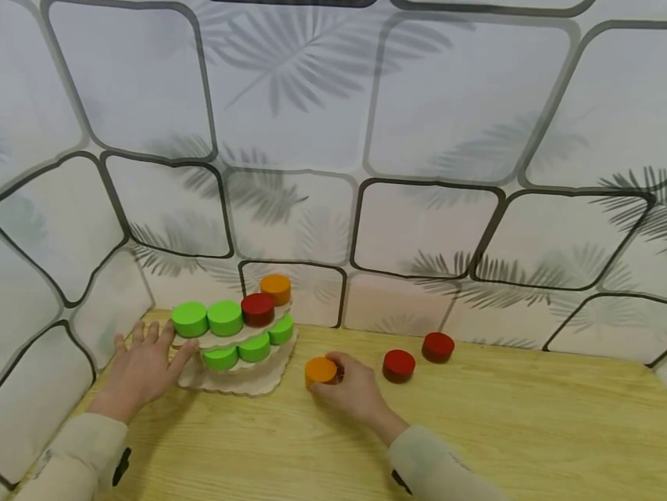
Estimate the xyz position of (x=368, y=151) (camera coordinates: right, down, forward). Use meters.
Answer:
(0.044, -0.140, 0.482)

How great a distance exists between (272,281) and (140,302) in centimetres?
28.7

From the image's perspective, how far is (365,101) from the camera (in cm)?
43.8

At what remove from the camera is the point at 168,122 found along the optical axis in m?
0.474

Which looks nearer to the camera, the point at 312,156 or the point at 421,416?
the point at 312,156

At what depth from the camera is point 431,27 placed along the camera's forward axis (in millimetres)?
386

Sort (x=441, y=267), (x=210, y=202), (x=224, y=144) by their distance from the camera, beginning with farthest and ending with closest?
(x=441, y=267), (x=210, y=202), (x=224, y=144)

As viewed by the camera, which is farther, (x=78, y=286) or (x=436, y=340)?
(x=436, y=340)

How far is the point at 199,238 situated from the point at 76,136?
227 mm

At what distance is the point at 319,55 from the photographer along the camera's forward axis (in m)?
0.412

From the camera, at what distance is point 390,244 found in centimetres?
58.4

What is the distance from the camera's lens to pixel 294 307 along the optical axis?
2.391ft

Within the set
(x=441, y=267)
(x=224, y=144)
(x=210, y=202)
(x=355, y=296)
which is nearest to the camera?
(x=224, y=144)

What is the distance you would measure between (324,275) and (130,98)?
16.15 inches

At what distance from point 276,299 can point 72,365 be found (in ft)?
1.061

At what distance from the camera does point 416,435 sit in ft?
1.516

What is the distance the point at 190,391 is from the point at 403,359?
0.363 meters

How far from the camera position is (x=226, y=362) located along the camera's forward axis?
0.595 m

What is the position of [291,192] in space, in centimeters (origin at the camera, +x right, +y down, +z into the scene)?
(-6.1, -9.3, 54.0)

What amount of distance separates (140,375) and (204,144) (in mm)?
349

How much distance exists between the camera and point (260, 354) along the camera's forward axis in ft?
1.969

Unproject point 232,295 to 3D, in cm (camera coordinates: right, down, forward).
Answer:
(-19.0, 9.5, 69.9)

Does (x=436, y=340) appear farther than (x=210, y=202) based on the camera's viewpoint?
Yes
